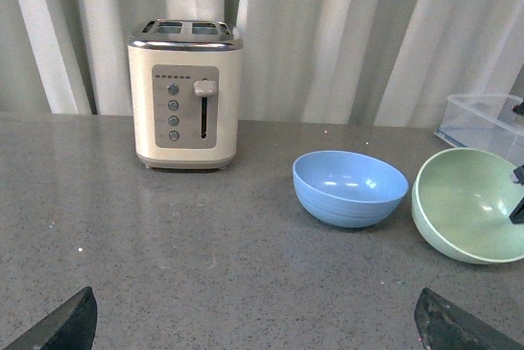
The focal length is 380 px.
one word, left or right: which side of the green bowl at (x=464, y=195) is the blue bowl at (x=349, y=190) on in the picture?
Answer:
left
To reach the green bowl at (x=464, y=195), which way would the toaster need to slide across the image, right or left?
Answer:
right
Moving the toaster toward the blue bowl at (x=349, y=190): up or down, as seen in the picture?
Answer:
down
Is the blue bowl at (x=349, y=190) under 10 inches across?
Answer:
Yes.
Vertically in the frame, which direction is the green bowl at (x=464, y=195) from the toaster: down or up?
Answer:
down
